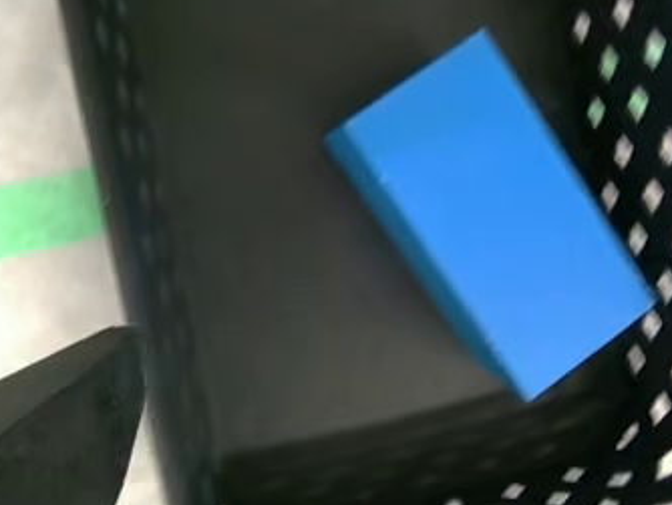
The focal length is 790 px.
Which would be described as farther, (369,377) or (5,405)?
(369,377)

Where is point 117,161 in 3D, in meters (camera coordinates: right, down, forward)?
(-0.045, -0.019, 0.165)

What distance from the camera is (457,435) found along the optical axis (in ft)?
0.762

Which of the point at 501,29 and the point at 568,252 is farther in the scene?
the point at 501,29

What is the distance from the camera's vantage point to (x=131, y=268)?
0.164 meters

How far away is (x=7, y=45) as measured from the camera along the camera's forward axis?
208 mm

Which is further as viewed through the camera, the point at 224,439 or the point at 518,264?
the point at 224,439

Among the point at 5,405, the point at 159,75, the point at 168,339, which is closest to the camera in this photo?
the point at 5,405

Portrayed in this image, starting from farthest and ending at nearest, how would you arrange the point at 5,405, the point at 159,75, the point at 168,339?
the point at 159,75 → the point at 168,339 → the point at 5,405

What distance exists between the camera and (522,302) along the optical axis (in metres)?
0.188

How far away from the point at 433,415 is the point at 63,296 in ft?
0.359

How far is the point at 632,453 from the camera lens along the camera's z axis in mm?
222

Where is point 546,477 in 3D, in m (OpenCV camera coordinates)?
(0.061, 0.065, 0.228)

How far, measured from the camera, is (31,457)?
7.8 centimetres

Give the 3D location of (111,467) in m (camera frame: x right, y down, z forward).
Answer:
(-0.027, 0.026, 0.097)

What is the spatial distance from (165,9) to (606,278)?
0.441 feet

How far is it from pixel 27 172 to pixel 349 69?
91 mm

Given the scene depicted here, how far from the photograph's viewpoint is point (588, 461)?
23.2 cm

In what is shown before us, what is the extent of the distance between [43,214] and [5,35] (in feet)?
0.158

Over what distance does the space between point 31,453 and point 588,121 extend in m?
0.188

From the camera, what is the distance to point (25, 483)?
0.077 m

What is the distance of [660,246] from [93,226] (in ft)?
0.497

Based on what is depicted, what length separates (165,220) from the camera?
0.706 feet
